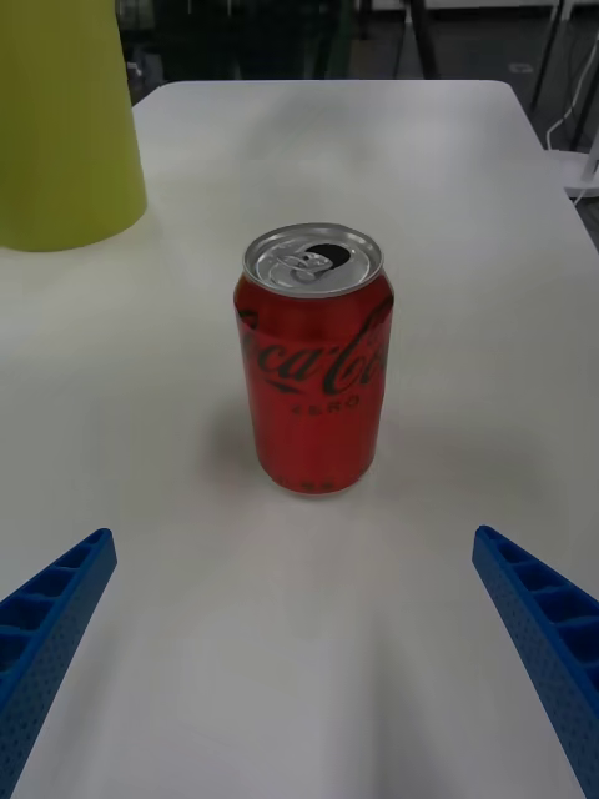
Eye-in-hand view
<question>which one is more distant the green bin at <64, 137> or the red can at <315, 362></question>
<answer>the green bin</answer>
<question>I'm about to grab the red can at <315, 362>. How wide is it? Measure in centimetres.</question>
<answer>about 6.0 centimetres</answer>
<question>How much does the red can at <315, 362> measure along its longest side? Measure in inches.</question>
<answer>about 5.0 inches</answer>
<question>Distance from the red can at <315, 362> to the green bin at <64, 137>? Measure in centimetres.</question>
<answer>about 35.4 centimetres</answer>
